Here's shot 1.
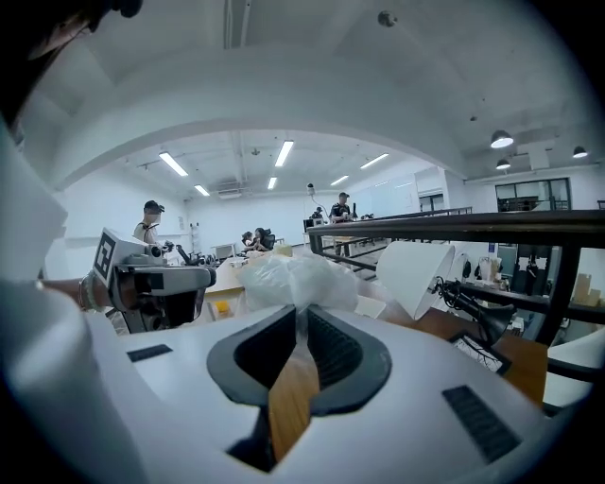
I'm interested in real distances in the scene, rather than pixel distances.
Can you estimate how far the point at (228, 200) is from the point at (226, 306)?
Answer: 4.7 metres
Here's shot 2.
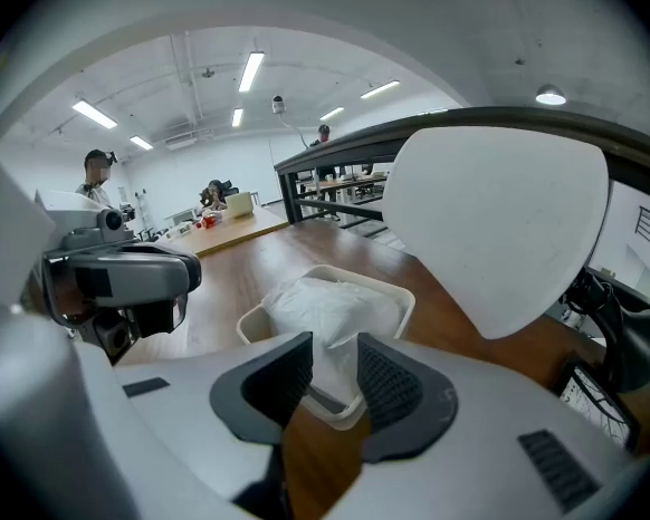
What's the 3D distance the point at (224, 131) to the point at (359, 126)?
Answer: It's about 3.9 metres.
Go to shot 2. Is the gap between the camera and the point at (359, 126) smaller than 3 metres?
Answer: No
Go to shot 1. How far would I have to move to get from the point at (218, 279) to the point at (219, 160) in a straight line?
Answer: Estimated: 4.0 metres.
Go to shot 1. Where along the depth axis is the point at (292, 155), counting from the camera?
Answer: Looks like 3.9 metres.
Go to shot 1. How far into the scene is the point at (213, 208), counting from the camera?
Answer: Depth: 5.2 metres.
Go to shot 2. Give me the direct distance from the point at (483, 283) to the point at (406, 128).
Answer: Just about 0.3 metres.
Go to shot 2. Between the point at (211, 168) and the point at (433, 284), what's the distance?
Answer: Roughly 5.8 metres.
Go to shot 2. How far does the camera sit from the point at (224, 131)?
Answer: It's roughly 3.7 metres from the lens.
